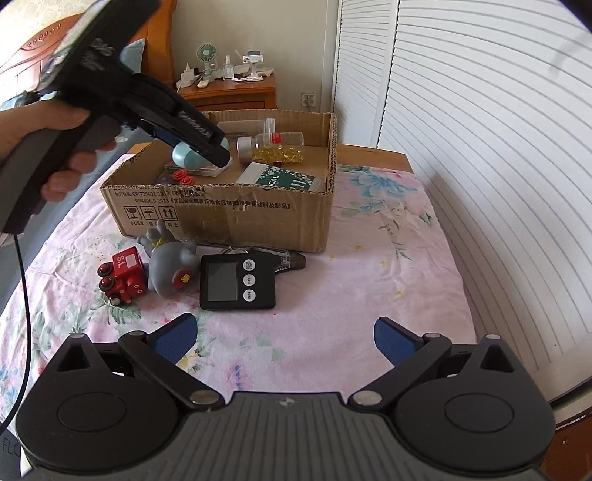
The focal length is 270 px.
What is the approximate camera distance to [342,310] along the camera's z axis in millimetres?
240

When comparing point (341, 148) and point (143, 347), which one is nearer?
point (143, 347)

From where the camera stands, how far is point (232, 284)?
24.4 cm

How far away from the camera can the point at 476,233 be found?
15.14 inches

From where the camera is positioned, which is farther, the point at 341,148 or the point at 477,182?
the point at 341,148

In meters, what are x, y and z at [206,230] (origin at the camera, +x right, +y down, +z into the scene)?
(-0.081, -0.025, 0.275)

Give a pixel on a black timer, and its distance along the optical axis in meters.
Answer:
(236,281), 0.244 meters

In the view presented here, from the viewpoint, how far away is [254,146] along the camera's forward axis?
0.358 m

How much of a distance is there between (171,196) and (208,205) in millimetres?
39

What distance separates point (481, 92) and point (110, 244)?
58.9cm

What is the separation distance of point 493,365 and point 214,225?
0.832 feet

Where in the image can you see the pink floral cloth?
(370, 296)

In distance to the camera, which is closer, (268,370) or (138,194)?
(268,370)

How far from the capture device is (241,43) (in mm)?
1118

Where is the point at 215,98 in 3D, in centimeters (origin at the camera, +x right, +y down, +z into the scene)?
(-29.5, -65.6, 100.2)

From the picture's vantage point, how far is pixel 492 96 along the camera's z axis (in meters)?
0.281

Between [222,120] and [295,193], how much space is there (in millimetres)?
283

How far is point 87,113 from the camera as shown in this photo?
0.112m

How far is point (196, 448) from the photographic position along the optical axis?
39mm

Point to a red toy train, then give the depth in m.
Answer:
(120, 275), 0.233 m
